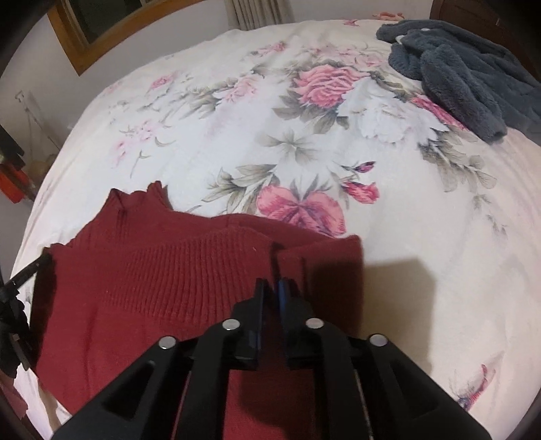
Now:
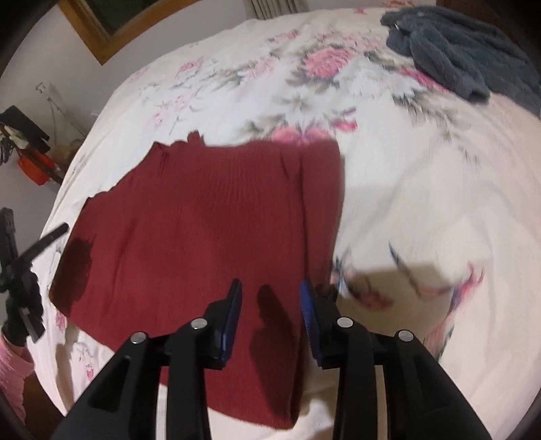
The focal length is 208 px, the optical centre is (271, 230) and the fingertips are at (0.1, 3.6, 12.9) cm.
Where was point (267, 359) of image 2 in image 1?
out of view
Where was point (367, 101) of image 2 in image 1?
[387, 151]
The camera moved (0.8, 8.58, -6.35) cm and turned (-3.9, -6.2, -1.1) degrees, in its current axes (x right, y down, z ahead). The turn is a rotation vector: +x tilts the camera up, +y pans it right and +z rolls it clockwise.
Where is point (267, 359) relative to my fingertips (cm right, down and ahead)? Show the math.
Same point in image 1: out of view, so can't triangulate
Depth ≈ 14.0 cm
Right of the camera ≈ -0.2 cm
Down from the camera ≈ 10.0 cm
From the fingertips = (right, down, depth) - fingertips = (-0.2, 10.0, 14.0) - (0.1, 3.6, 12.9) = (-0.3, 6.4, 1.1) cm
If I closed now, would that point be between the fingertips? no
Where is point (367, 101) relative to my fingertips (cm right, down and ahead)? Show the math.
Same point in image 1: (387, 151)
Lens distortion: too large to triangulate
Depth ≈ 22.2 cm
Right of the camera ≈ 13.2 cm
Down from the camera ≈ -17.7 cm
From the fingertips = (right, down, depth) - fingertips = (13.2, -17.7, 22.2) - (0.1, 3.6, 12.9) = (13.1, -21.3, 9.3) cm
If I closed now, would that point be between the fingertips? no
